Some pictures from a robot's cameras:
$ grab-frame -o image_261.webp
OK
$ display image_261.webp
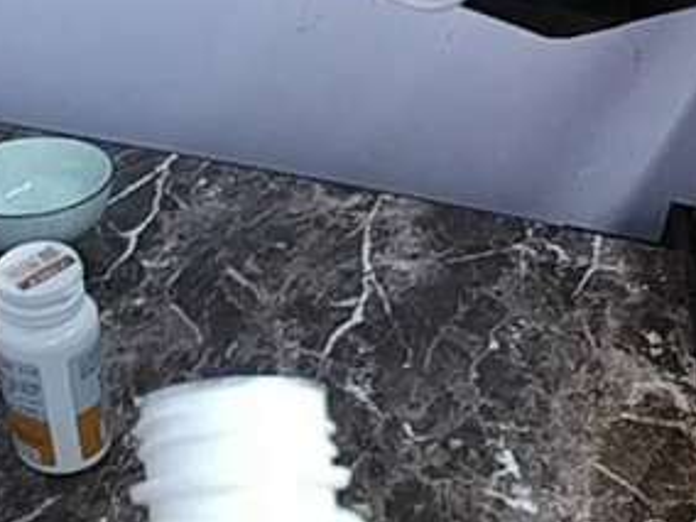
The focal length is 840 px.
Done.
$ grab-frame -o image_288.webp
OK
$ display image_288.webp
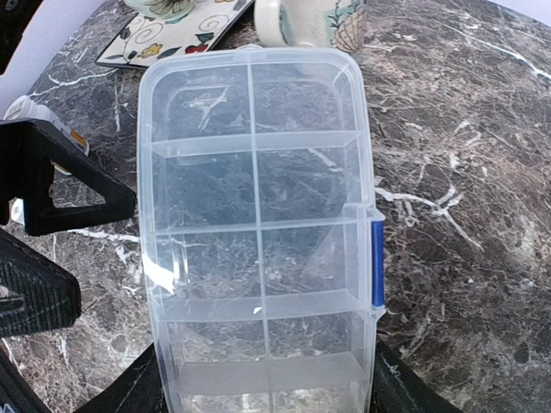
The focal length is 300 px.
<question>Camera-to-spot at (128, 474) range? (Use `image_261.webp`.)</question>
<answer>15.3 inches from the camera.</answer>
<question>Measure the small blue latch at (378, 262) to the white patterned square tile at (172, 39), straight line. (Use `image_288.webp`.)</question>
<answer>I get 15.4 inches.</answer>
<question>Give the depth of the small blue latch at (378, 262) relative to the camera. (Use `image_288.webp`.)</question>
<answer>Looks like 3.0 inches.</answer>
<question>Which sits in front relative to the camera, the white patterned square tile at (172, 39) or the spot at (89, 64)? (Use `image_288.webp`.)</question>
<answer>The white patterned square tile at (172, 39) sits closer.</answer>
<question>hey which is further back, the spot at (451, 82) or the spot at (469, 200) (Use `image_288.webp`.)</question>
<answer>The spot at (451, 82), by depth.</answer>
